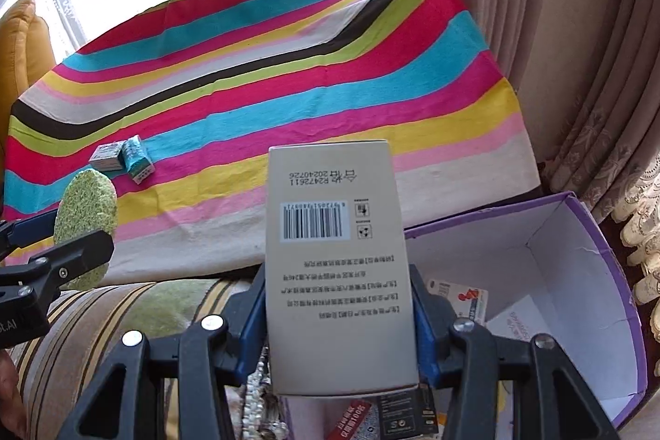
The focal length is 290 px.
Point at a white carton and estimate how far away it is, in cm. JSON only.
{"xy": [339, 306], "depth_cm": 8.7}
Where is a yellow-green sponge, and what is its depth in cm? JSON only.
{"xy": [93, 210], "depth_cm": 11.4}
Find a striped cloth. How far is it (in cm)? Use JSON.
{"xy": [370, 48], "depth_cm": 40.2}
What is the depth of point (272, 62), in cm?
43.6
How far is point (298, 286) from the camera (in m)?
0.089
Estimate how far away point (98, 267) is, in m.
0.108
